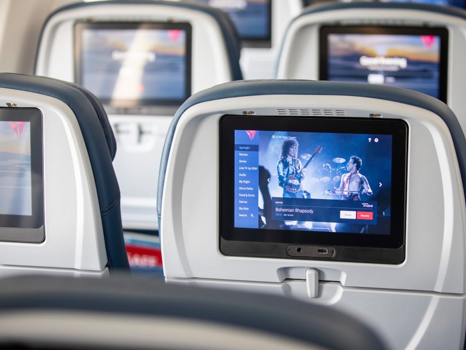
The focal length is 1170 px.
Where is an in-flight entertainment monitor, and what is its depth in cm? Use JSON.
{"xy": [313, 188], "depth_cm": 168.4}
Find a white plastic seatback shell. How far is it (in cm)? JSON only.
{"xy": [138, 127], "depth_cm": 262.2}
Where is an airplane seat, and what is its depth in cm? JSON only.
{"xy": [140, 81], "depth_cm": 260.0}
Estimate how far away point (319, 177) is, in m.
1.68
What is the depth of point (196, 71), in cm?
254.1
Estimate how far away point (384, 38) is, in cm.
242.6
